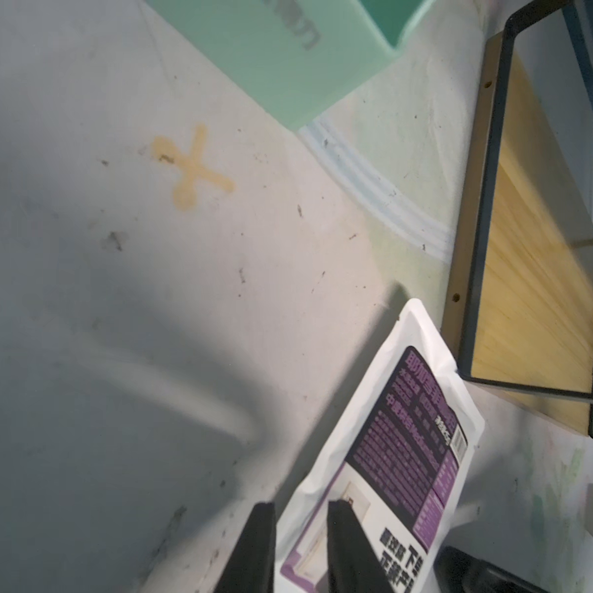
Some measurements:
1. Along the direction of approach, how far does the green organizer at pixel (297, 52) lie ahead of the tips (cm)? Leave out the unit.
4.0
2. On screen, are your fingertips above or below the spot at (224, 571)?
Above
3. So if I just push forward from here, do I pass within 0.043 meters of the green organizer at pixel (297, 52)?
Nope
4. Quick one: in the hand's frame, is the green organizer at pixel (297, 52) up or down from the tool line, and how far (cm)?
up 10.6
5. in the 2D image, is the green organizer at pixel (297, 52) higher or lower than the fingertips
Higher
